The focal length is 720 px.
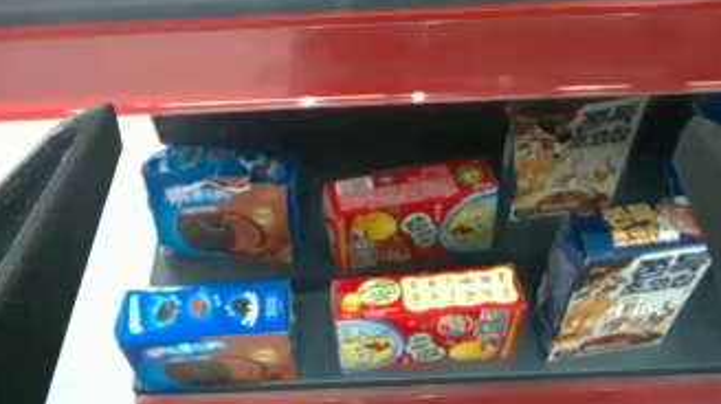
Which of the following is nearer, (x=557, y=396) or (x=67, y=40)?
(x=67, y=40)

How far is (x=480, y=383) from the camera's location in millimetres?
612

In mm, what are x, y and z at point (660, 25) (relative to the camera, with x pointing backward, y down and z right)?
(-303, -74, 125)

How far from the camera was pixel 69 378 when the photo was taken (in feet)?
3.719

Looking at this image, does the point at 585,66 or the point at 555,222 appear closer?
the point at 585,66

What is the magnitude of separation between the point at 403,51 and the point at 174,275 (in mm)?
437

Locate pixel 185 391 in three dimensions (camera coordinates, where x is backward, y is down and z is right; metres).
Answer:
(-0.610, 0.157, -0.144)

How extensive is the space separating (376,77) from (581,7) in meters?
0.088

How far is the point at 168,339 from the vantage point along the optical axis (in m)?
0.558

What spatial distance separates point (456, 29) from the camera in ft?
0.974

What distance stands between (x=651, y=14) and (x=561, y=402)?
413 mm

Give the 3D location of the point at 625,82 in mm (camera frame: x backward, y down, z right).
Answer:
(-315, -52, 114)

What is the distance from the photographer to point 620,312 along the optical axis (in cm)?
57.7

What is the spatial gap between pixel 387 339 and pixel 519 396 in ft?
0.416

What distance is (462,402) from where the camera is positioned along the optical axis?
0.623m

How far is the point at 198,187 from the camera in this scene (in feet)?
2.028

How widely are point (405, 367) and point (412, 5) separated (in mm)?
386

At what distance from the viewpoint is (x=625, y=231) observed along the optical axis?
52.0 cm

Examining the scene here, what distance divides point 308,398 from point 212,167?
0.209 meters

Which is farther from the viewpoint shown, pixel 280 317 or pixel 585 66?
pixel 280 317

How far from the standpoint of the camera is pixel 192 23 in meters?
0.297
